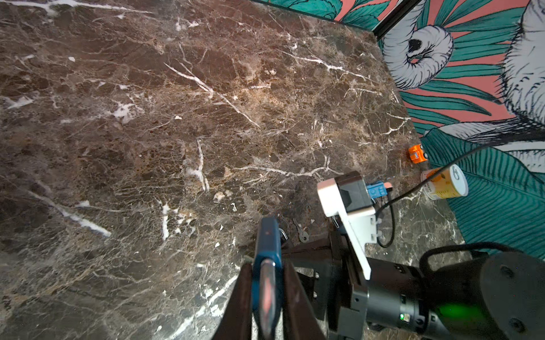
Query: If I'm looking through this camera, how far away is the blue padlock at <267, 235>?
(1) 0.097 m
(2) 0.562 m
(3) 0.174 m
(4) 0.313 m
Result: (1) 0.097 m
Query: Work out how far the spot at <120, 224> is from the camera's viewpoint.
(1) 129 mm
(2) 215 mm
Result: (2) 215 mm
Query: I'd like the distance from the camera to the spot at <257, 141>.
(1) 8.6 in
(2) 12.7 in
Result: (2) 12.7 in
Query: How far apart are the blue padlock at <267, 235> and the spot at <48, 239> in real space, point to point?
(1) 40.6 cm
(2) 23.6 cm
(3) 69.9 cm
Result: (2) 23.6 cm
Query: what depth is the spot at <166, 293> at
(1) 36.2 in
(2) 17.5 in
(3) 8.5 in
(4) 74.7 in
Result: (3) 8.5 in
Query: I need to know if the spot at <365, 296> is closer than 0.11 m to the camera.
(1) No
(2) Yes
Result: (1) No
